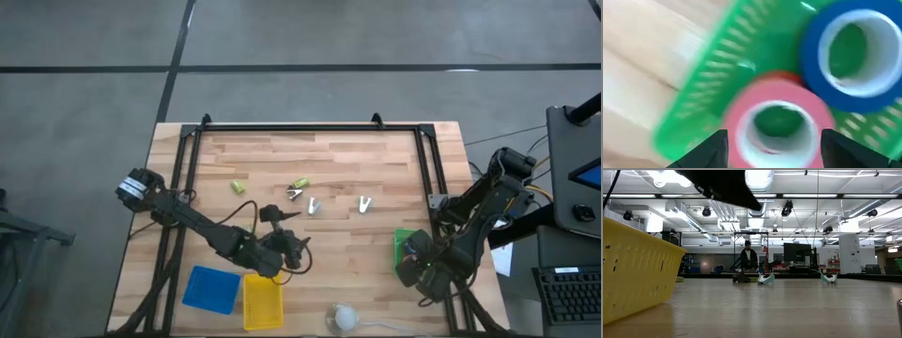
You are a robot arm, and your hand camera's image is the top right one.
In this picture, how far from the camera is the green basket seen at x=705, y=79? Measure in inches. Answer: 7 in
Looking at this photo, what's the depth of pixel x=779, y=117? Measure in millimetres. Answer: 182 mm
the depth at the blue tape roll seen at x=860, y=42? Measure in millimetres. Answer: 172 mm
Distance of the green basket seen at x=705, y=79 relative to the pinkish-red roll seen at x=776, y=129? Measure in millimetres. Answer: 65 mm
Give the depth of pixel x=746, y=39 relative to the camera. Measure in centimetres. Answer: 18 cm
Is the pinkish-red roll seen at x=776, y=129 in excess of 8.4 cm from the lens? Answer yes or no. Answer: Yes
